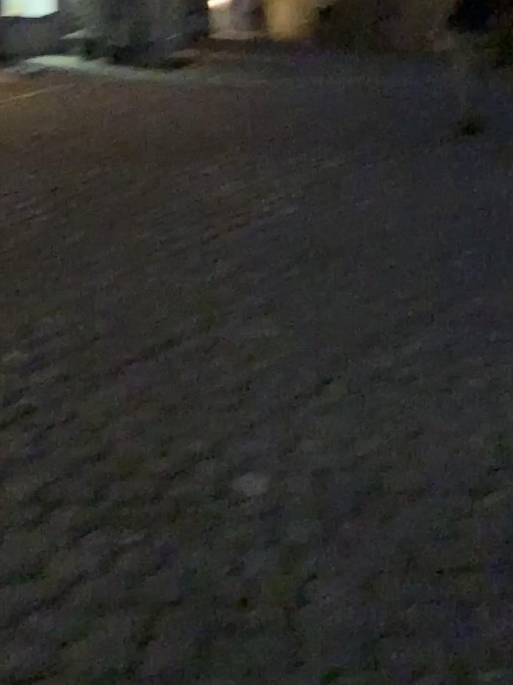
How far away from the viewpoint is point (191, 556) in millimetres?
2722

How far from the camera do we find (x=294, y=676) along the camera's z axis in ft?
7.46

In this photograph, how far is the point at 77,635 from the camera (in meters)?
2.42

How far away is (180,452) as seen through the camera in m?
3.27

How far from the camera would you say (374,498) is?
2.97m

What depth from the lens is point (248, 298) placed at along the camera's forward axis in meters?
4.71

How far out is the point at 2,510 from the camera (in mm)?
2965

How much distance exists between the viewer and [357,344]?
413cm

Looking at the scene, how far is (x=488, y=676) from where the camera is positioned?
2256 mm
